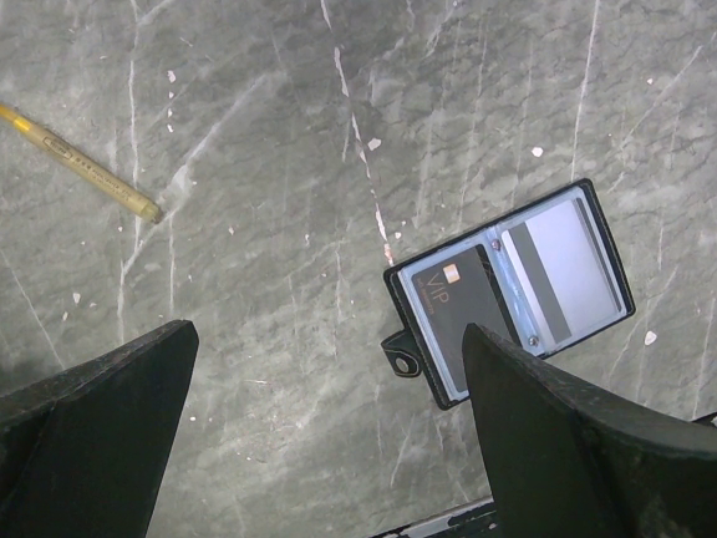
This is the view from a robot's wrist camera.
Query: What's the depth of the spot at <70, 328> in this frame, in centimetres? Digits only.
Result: 28.8
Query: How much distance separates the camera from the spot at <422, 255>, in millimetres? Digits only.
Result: 317
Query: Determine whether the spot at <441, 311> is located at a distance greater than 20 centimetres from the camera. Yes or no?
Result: yes
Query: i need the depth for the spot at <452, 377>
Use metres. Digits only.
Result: 0.320
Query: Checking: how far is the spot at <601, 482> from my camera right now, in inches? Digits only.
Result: 2.7
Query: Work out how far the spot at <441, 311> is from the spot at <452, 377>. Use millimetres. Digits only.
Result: 45
